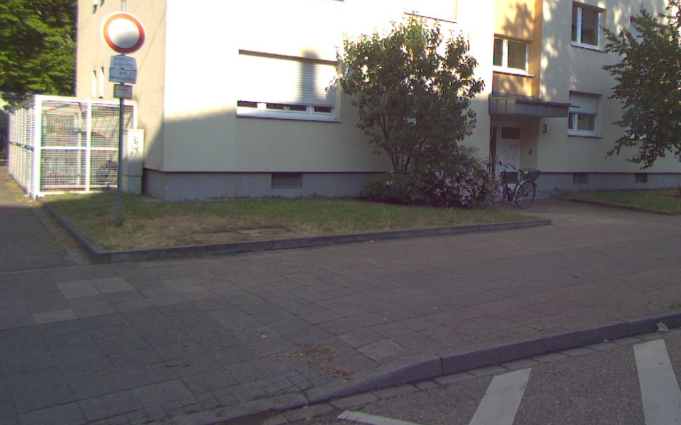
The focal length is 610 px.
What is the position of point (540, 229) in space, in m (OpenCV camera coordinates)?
(3.64, 0.31, 10.82)

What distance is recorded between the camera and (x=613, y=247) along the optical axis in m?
8.93

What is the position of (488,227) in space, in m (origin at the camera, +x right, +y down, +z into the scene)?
(2.63, 0.26, 10.65)

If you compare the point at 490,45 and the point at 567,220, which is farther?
the point at 490,45

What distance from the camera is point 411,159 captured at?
13.3 meters

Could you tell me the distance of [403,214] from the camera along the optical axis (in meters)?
11.0

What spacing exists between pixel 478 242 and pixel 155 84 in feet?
25.0

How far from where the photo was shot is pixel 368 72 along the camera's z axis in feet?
41.2

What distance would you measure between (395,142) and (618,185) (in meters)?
10.8

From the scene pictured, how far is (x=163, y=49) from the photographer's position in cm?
1247

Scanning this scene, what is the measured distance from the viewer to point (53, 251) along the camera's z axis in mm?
7888

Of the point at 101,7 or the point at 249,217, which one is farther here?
the point at 101,7

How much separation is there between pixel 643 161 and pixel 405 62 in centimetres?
1096

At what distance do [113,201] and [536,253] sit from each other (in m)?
8.08

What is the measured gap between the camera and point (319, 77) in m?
14.1

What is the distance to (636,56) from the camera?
16.3m

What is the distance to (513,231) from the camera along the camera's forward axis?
10.4 metres

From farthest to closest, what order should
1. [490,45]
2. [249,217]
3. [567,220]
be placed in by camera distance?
[490,45] → [567,220] → [249,217]

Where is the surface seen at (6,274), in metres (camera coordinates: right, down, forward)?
(-3.27, 0.57, 6.54)

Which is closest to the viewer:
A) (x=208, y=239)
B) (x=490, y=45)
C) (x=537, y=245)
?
(x=208, y=239)

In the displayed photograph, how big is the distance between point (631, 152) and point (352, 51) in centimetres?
1211

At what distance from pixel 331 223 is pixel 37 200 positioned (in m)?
7.07

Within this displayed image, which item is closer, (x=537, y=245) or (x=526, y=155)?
(x=537, y=245)
